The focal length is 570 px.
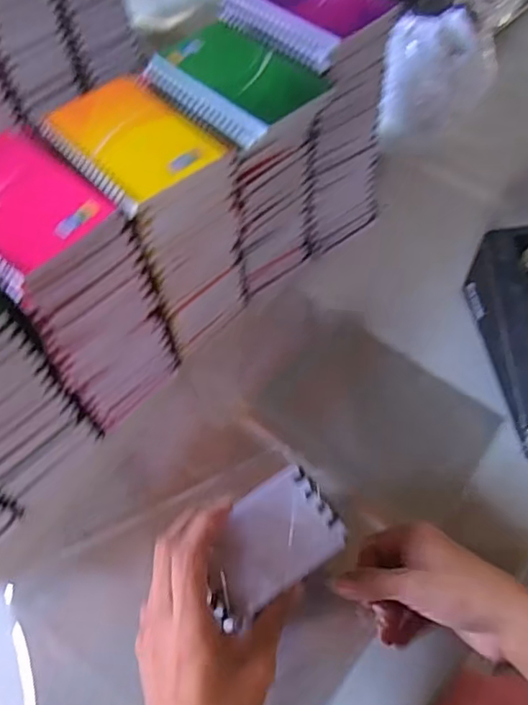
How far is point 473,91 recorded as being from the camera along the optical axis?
2.313 feet

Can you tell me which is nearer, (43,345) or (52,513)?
(43,345)

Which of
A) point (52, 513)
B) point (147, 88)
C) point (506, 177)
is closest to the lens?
point (147, 88)

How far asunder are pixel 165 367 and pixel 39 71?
422 millimetres

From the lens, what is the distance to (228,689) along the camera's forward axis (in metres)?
0.300

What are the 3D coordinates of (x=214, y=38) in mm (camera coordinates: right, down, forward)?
(-41, -260, 464)

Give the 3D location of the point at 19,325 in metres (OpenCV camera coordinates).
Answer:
(-0.162, -0.018, 0.379)

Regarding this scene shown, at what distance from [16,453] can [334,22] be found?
0.429 m

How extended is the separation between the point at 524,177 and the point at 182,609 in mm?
611

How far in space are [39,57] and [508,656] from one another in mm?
754

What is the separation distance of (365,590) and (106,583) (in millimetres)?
219

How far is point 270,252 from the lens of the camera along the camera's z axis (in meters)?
0.570

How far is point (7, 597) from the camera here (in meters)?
0.469

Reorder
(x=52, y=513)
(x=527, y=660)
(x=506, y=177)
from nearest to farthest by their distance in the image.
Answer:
1. (x=527, y=660)
2. (x=52, y=513)
3. (x=506, y=177)

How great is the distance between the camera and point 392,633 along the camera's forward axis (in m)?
0.384

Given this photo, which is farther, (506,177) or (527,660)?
(506,177)

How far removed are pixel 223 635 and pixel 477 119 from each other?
0.661 metres

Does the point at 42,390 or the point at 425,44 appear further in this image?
the point at 425,44

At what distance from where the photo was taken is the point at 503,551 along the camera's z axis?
0.455 metres

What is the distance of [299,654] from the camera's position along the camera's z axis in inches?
17.29

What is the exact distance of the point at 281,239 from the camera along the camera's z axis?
1.877 feet

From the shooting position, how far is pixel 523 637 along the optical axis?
0.338m

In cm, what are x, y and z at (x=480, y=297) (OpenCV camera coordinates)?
(21.5, -5.5, 56.4)
